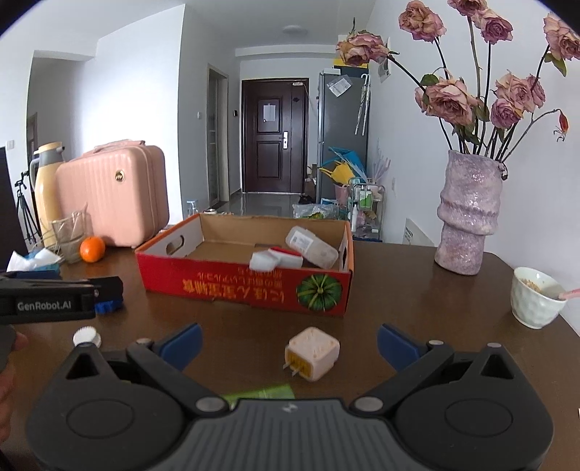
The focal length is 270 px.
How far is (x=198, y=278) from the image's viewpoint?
360 mm

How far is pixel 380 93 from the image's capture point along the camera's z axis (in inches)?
76.84

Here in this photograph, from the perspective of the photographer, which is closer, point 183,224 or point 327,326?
point 327,326

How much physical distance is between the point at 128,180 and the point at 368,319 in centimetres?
51.9

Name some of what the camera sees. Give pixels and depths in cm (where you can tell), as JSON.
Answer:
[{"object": "small white cap", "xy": [86, 337]}, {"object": "clear plastic bottle", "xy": [312, 246]}, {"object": "pink cube-shaped plug", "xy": [313, 353], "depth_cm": 24.7}, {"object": "red cardboard box", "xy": [225, 283], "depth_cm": 35.5}, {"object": "white bowl", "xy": [537, 297]}]

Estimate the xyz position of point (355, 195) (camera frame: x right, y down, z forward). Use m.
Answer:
(0.473, -0.489, 1.921)

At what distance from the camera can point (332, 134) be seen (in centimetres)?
268.4

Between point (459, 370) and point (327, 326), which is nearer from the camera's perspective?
point (459, 370)

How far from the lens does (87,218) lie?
1.654ft

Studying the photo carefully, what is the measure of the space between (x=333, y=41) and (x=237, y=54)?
5.200 ft

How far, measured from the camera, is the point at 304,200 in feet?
13.11

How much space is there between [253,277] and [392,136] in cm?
182.7

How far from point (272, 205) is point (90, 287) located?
3916 mm

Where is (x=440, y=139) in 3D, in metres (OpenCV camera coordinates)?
(0.639, -0.521, 0.936)

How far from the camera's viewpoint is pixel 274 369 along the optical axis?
0.27 meters

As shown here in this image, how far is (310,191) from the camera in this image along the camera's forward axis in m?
4.04

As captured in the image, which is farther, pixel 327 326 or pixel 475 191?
pixel 475 191

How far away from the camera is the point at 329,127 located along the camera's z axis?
2652 mm
